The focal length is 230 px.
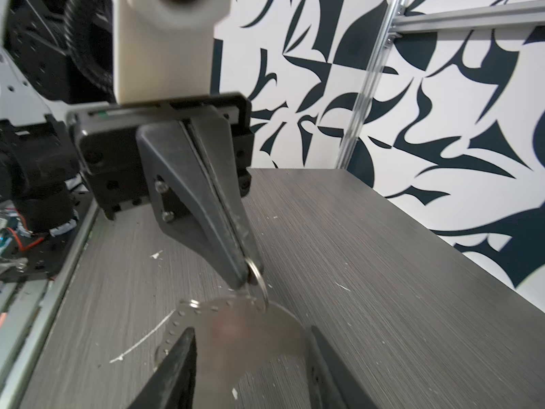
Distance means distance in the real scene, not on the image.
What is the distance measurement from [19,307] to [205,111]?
0.321m

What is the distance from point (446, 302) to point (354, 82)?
24.34 inches

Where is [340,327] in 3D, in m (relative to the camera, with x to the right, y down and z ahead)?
(0.088, 0.150, 0.305)

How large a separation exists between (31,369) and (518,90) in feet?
2.650

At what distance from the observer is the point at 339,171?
2.640ft

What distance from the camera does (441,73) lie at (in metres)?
0.577

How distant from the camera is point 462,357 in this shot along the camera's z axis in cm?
30.9

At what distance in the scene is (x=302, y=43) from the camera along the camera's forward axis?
2.060 feet

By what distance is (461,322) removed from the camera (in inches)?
14.08

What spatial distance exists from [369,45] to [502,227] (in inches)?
21.65

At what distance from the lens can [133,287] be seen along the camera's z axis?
0.947 ft

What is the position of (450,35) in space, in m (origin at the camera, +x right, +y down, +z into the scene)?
(0.405, -0.360, 0.560)

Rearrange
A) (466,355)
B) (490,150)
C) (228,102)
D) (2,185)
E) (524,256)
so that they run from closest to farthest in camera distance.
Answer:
(228,102) → (2,185) → (466,355) → (524,256) → (490,150)

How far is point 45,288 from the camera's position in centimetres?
26.6

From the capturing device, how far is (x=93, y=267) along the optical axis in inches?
11.80

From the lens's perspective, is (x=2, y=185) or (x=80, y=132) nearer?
(x=80, y=132)

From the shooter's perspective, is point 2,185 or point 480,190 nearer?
point 2,185
